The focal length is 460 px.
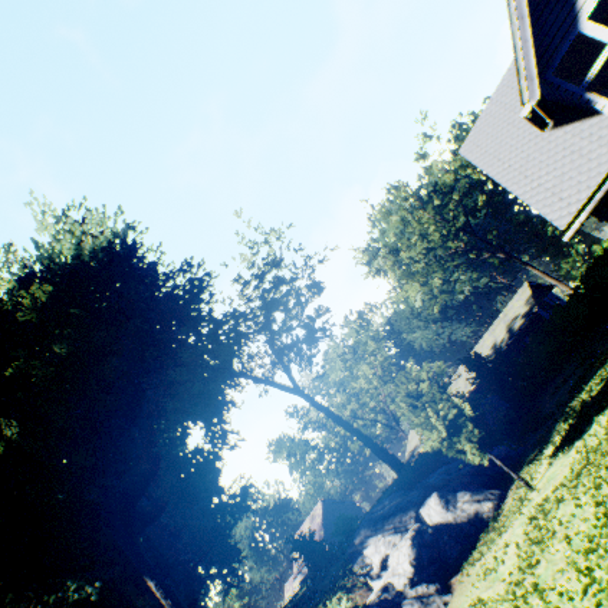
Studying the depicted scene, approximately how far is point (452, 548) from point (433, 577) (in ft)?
3.55

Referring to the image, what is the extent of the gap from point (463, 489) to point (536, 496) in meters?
5.05

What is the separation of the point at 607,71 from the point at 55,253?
26762 millimetres

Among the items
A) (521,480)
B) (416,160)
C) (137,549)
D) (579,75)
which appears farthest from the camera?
(416,160)

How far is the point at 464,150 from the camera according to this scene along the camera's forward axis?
1512cm

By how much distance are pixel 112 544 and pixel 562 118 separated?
29721 mm

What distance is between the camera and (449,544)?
1388 cm

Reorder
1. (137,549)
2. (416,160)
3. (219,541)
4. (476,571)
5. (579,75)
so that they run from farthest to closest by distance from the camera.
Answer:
1. (416,160)
2. (219,541)
3. (137,549)
4. (579,75)
5. (476,571)

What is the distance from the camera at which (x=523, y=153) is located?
11.8 meters

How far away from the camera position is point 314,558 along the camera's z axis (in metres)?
43.3

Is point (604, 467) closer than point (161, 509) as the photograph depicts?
Yes

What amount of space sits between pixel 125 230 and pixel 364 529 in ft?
61.2

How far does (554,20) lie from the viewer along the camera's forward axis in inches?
371

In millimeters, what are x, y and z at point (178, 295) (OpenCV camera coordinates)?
(-7736, -401, 28375)

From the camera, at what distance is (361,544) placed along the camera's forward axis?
15.7 m

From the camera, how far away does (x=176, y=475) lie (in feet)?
121

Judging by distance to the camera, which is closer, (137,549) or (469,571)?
(469,571)

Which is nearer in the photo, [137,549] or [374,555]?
[374,555]

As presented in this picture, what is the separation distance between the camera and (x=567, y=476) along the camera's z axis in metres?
11.1

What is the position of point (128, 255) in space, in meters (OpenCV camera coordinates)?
(-9.62, -2.55, 25.36)

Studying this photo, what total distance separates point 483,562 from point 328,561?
10.4m

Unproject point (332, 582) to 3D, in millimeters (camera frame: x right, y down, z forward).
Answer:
(1029, 10246, 16058)

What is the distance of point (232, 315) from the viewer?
3240 cm
